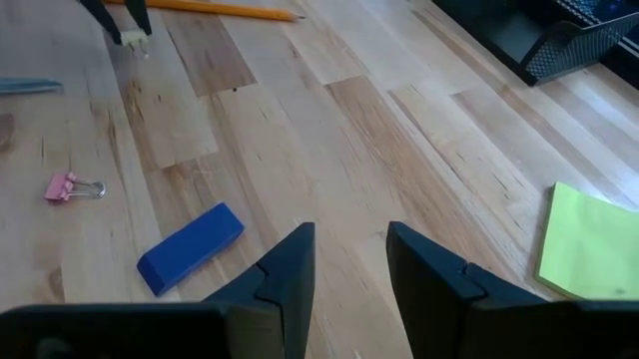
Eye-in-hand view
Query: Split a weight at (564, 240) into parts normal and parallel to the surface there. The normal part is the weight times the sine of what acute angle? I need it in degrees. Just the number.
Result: 88
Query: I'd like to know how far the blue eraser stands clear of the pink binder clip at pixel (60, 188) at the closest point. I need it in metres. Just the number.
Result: 0.05
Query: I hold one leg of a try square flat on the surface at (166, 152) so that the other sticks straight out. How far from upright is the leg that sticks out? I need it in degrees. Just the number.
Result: 0
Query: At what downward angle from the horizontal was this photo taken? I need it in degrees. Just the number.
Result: 56
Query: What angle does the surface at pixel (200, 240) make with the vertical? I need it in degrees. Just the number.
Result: 89
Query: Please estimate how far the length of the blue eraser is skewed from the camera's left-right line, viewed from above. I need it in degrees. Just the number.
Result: 44
